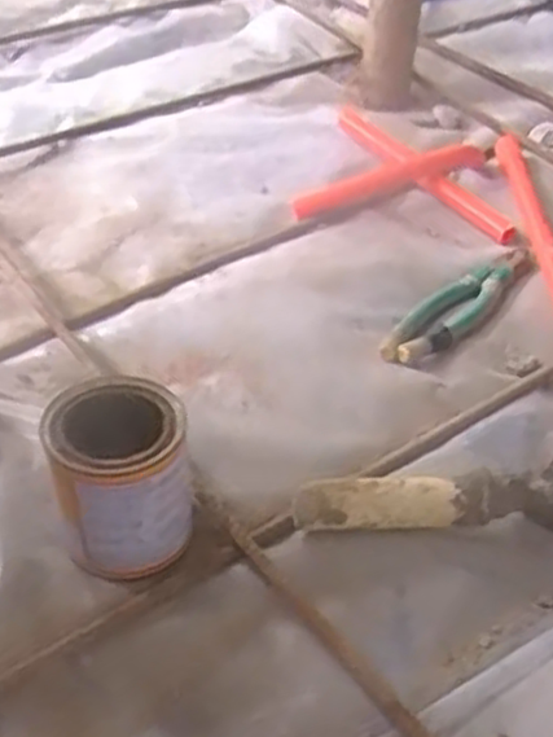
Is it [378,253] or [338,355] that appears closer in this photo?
[338,355]

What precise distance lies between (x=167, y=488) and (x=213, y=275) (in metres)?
0.335

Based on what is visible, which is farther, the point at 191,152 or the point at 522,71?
the point at 522,71

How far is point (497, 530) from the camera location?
59.0cm

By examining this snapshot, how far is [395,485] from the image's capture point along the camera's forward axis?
565 mm

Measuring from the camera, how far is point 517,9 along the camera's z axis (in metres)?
1.460

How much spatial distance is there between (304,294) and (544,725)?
0.438 meters

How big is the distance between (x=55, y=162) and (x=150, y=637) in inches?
25.57

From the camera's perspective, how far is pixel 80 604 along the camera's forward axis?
551 mm

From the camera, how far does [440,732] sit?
0.460 m

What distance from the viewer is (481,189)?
0.965m

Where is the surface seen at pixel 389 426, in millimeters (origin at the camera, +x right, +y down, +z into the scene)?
(84, 44, 662)

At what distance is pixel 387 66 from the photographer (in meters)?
1.130

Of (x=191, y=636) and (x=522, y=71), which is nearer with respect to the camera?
(x=191, y=636)

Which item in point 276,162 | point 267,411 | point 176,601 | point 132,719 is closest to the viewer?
point 132,719

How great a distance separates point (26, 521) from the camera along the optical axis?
0.607 meters

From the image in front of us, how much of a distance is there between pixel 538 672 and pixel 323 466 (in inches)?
8.32

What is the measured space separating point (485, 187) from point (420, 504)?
51.0cm

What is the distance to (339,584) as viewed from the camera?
54.4cm

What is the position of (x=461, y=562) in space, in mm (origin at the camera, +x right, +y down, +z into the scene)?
(119, 125, 558)

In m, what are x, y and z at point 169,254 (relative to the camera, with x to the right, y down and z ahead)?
(-0.102, -0.105, 0.872)

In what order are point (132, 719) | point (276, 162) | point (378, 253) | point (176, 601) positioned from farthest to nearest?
1. point (276, 162)
2. point (378, 253)
3. point (176, 601)
4. point (132, 719)

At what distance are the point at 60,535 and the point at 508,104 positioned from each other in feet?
2.671
